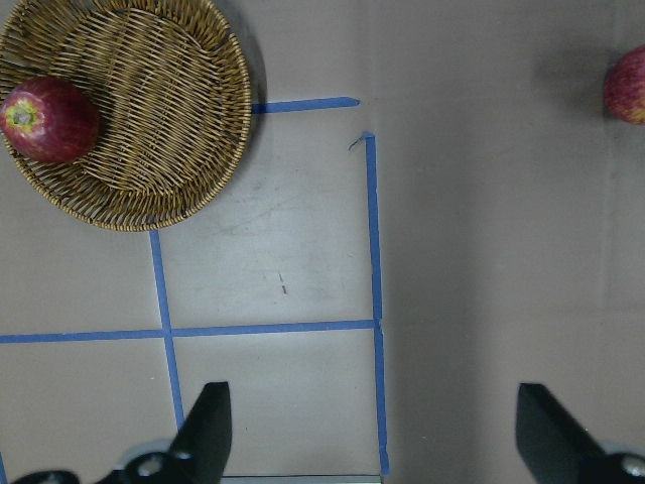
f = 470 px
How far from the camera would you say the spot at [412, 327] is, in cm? Roughly 52.3 centimetres.
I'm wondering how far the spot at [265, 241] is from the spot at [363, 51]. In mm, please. Roughly 217 millimetres.
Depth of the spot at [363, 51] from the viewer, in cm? About 46.0 centimetres.
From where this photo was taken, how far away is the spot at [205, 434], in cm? It's about 11.4 centimetres away.
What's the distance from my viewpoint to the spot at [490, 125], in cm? I'd estimate 47.0 centimetres.
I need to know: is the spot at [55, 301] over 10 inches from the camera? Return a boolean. True
